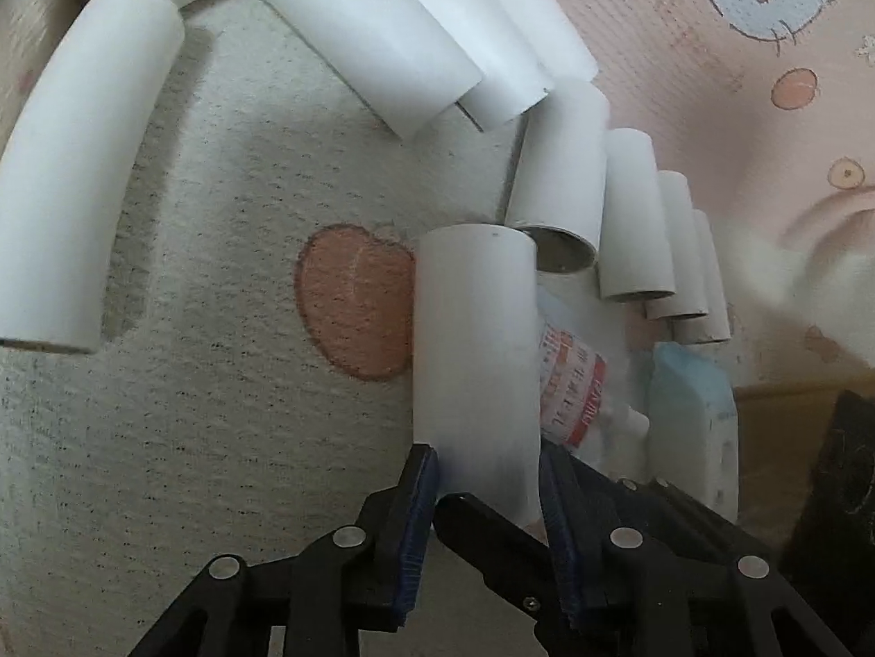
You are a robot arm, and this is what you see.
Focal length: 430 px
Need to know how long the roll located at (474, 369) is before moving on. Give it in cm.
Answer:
8.1 centimetres
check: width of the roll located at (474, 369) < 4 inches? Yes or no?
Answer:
yes
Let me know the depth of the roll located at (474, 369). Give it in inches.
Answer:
4.9 inches
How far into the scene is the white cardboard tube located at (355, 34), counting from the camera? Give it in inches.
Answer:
4.4 inches
